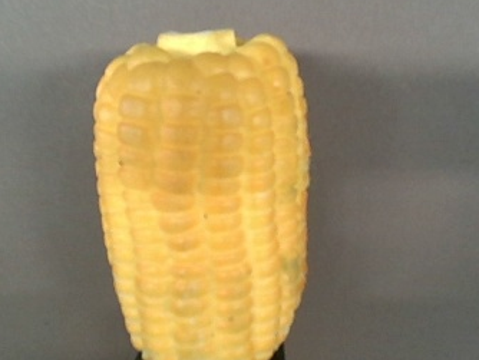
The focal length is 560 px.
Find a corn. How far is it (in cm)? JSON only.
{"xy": [201, 131], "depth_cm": 11.1}
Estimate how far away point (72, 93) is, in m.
0.16
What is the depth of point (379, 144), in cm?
16.2
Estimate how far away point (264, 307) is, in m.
0.13
